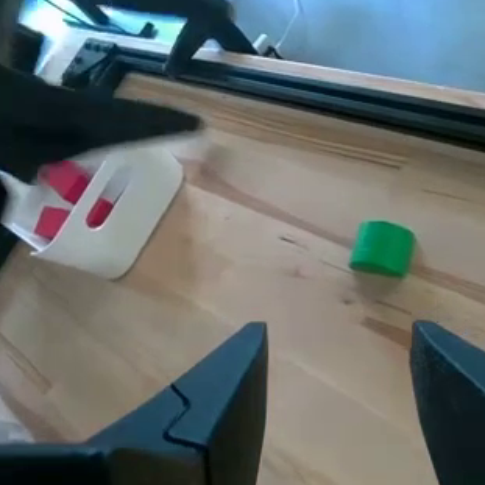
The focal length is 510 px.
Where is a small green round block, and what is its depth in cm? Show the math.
Location: (385, 240)
Opposite edges: (356, 243), (413, 253)
Size in pixels = √((413 - 356)² + (253 - 243)²) = 58 px
Actual size ≈ 3.7 cm
Distance from the camera = focal length · actual size / size in pixels = 510 · 3.7 / 58 = 32.5 cm
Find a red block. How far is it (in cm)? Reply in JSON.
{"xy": [70, 177], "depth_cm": 50.4}
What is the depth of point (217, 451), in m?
0.064
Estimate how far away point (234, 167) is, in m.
0.442
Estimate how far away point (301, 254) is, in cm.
37.5
